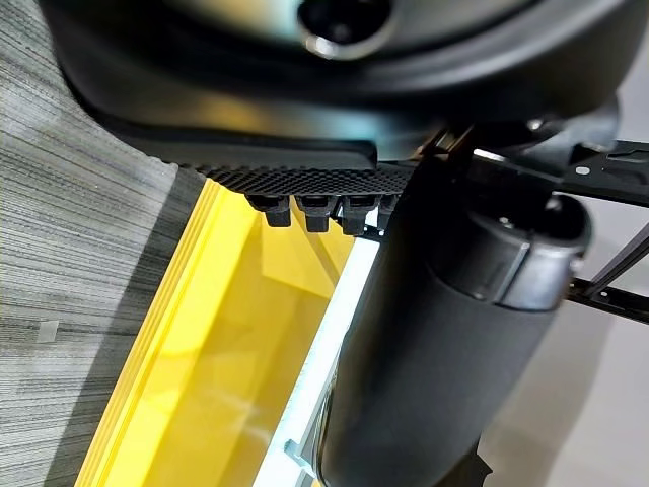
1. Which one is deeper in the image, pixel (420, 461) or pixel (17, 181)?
pixel (17, 181)
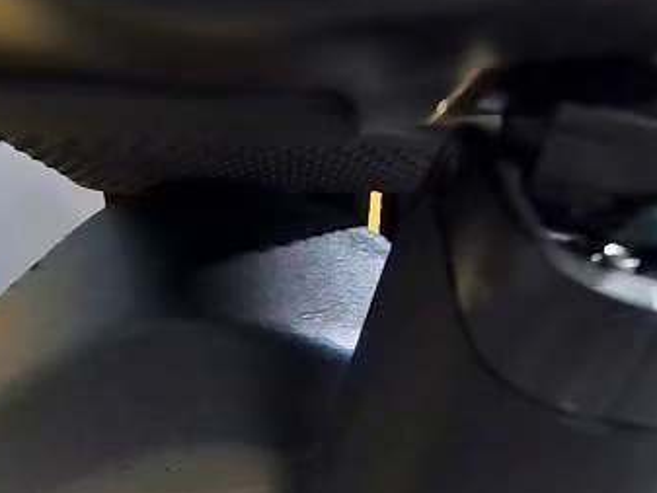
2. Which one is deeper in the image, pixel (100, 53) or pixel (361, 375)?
pixel (361, 375)
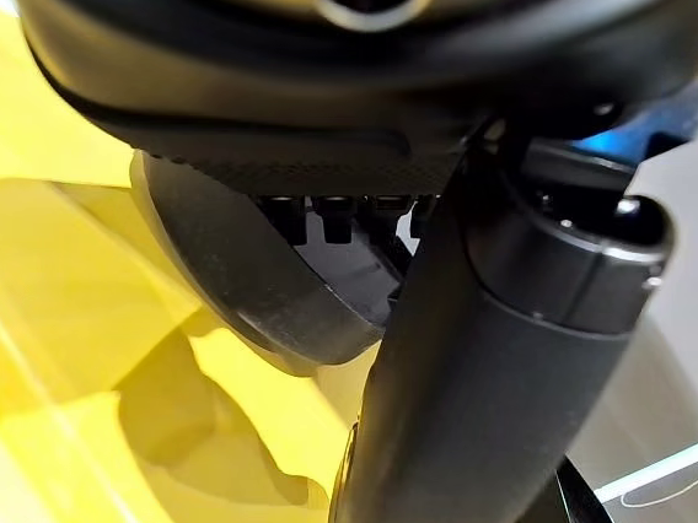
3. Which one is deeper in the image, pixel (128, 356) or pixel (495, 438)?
pixel (128, 356)
